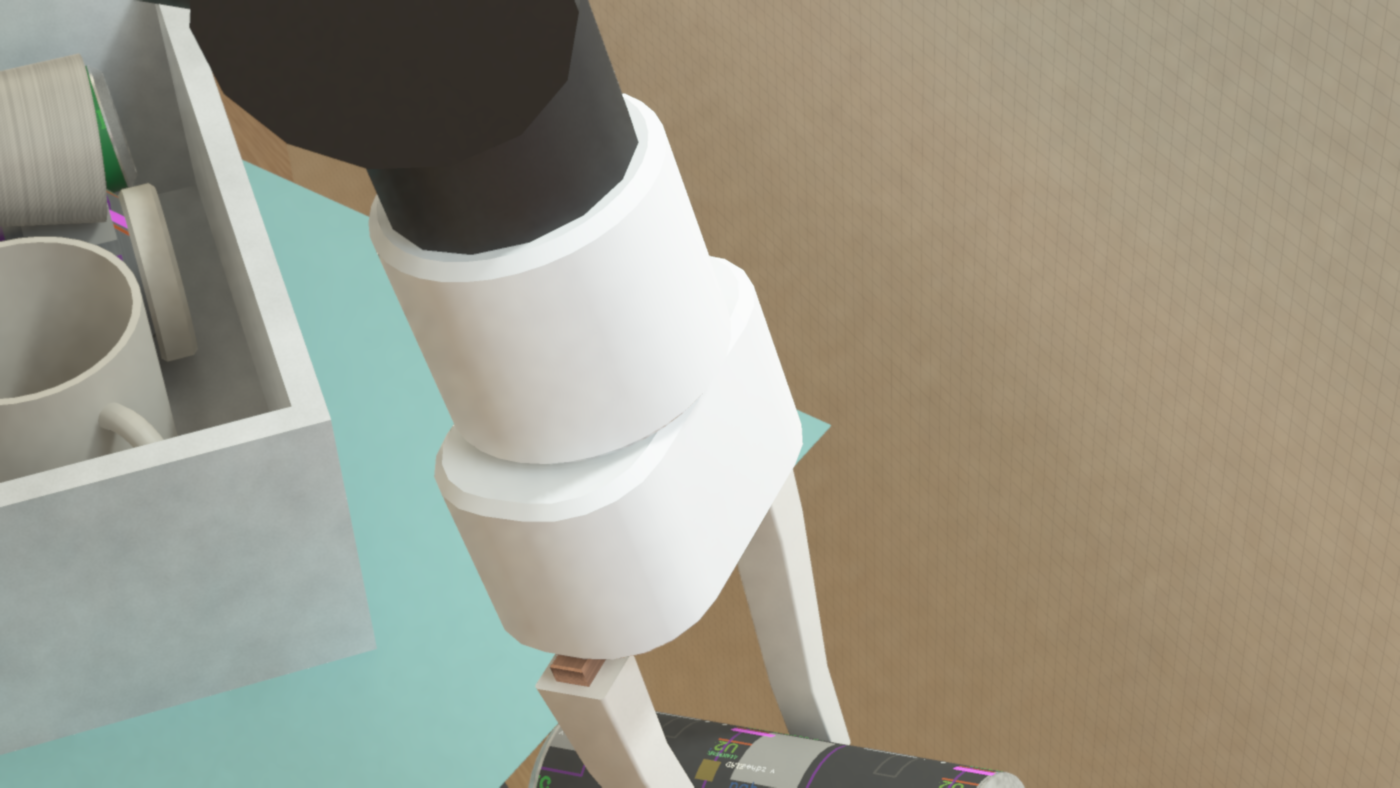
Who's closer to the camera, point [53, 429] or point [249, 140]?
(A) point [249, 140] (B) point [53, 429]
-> B
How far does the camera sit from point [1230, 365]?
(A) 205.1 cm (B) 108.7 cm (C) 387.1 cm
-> B
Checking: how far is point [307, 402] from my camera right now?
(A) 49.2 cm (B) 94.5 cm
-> B
